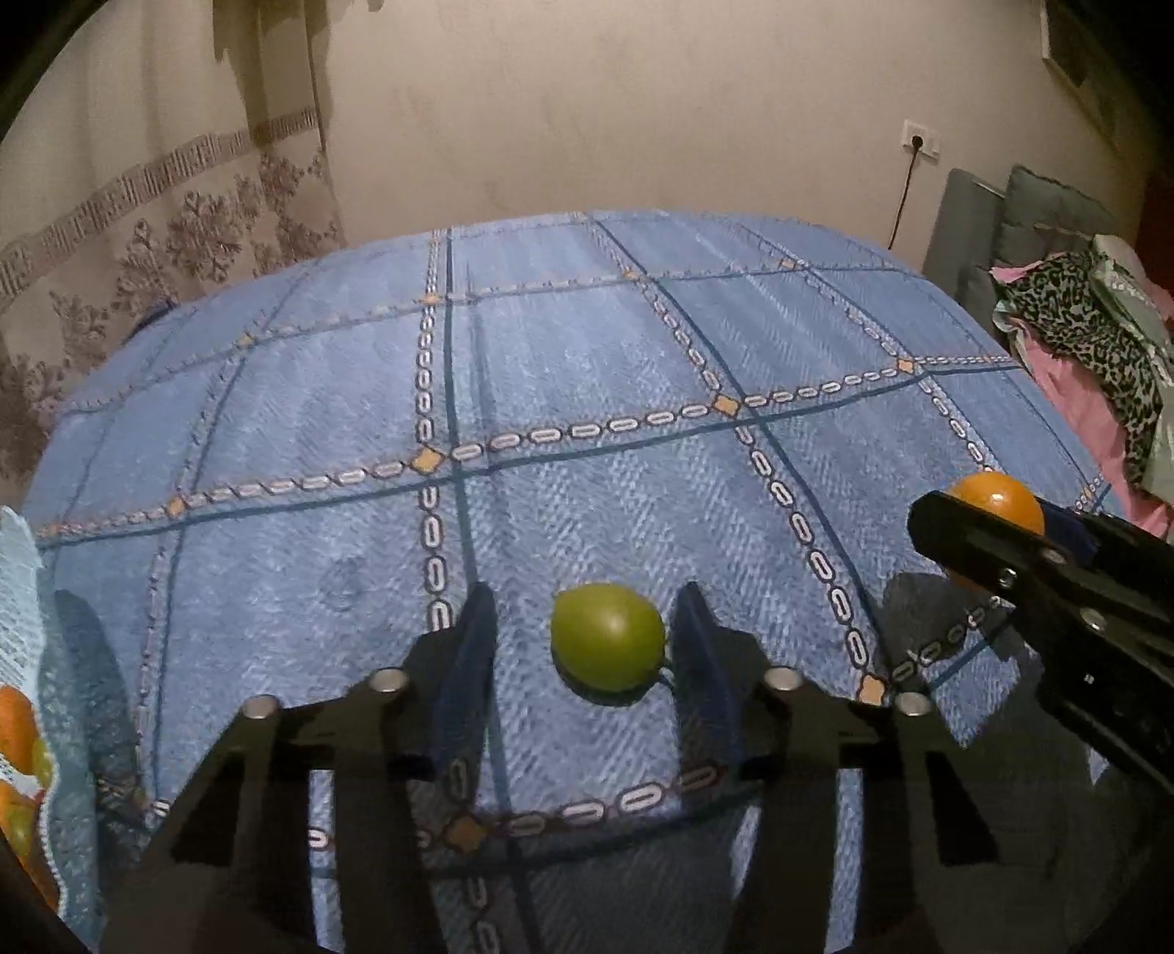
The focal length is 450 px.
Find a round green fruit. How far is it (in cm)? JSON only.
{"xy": [605, 630], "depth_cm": 10.5}
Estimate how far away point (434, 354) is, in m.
0.206
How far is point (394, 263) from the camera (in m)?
0.293
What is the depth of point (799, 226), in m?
0.363
